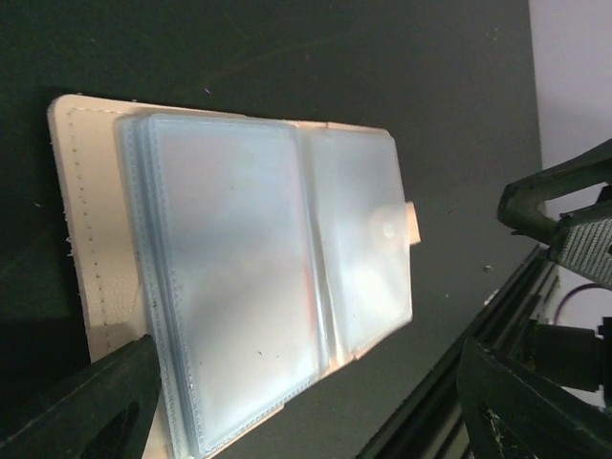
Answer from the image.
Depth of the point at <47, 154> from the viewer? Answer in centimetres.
8.6 centimeters
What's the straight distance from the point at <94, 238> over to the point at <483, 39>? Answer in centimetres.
39.5 centimeters
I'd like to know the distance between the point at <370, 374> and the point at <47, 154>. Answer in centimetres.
16.2 centimeters
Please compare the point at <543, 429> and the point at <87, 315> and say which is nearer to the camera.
the point at <543, 429>
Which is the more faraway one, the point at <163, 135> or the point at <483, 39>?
the point at <483, 39>
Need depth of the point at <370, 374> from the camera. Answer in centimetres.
18.6 centimeters
